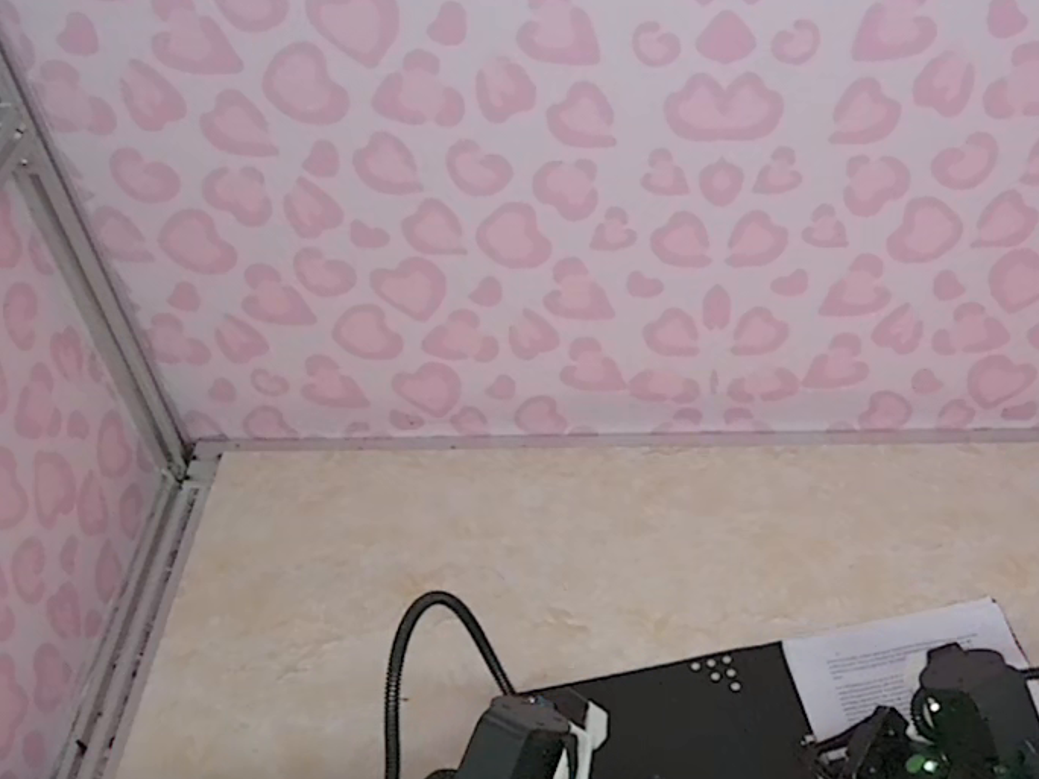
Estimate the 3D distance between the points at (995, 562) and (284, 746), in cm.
70.0
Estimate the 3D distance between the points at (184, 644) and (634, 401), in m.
0.515
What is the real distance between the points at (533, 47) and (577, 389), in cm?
37.0
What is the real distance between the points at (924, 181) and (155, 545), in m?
0.862
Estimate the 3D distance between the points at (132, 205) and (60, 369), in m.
0.168
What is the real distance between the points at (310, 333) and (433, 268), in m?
0.156
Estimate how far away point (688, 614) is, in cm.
109.3
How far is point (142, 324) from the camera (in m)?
1.147
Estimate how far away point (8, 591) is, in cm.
98.7
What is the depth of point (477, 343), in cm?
117.0
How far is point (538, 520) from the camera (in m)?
1.181
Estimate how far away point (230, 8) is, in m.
0.915
